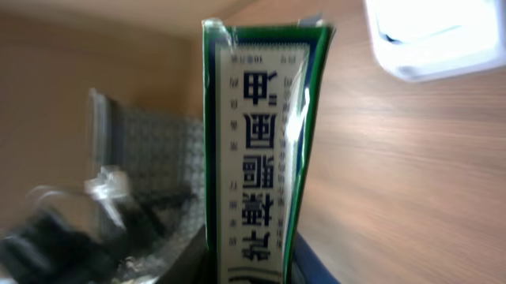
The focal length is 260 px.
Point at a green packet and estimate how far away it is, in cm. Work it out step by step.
Pixel: (264, 60)
Endpoints: (205, 151), (310, 151)
Apparent span = 310 − 205 = 105 px
Actual span ≈ 2.7 cm
Distance = focal length × actual span / apparent span = 260 × 2.7 / 105 = 6.7 cm
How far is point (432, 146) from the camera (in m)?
0.266
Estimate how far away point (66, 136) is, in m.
0.762
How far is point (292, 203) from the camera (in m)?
0.070
